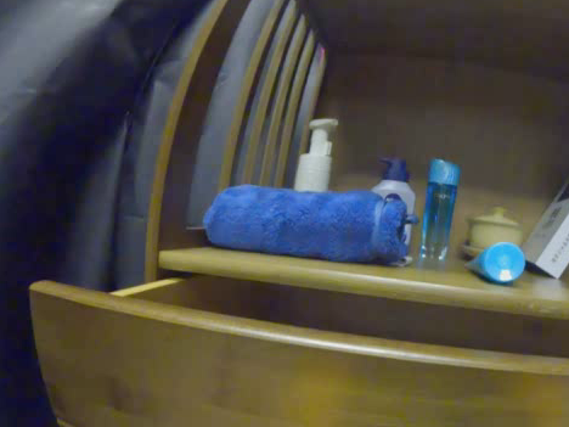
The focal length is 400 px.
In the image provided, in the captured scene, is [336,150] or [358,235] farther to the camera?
[336,150]

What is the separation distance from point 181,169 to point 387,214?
16.7 cm

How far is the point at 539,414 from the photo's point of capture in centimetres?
9.7

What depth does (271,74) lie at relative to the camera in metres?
0.437

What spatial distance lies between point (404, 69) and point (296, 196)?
1.361 feet

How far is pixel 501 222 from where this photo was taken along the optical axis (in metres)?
0.435

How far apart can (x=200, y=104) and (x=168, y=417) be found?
25.6 cm

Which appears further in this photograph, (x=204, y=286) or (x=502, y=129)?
(x=502, y=129)

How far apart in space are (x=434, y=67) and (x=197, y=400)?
2.087 feet

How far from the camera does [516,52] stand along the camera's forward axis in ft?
1.607

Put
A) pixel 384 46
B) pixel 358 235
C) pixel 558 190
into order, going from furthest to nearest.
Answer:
pixel 384 46 → pixel 558 190 → pixel 358 235

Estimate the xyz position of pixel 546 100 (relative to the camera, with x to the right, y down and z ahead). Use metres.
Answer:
(0.390, -0.240, 0.527)

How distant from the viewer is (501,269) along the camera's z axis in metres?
0.249

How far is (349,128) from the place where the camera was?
0.623 metres

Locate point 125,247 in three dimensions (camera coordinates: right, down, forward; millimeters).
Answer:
(-300, 50, 701)

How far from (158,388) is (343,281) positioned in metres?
0.138

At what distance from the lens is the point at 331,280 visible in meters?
0.247

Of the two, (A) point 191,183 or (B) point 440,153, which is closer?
(A) point 191,183

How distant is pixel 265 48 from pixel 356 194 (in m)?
0.222

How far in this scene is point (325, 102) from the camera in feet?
2.106

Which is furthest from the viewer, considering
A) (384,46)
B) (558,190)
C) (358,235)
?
(384,46)

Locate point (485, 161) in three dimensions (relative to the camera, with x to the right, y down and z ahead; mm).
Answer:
(293, -103, 549)

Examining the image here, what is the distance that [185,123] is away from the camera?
29.9 cm
